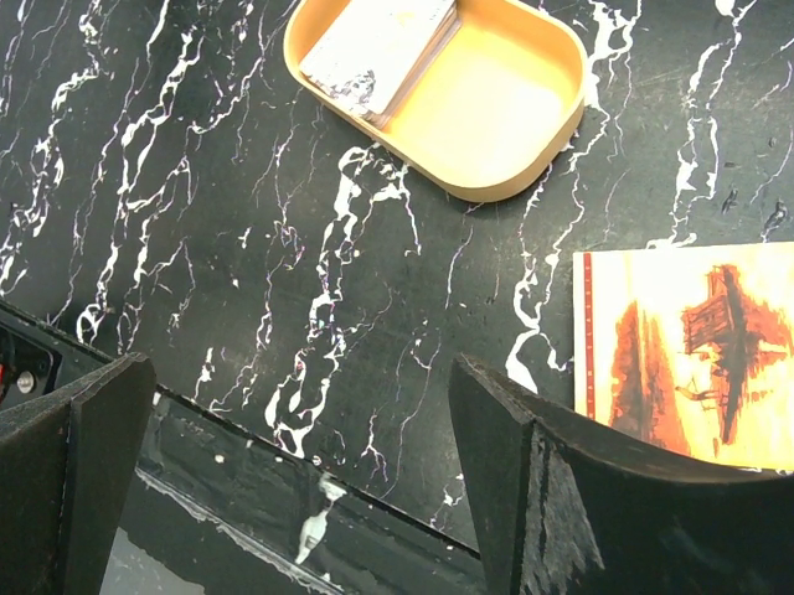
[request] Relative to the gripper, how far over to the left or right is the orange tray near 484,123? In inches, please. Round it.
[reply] right by 4
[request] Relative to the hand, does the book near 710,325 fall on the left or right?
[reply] right
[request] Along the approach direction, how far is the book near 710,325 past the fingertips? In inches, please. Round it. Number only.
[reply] 3
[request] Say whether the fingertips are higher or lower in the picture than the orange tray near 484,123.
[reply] lower
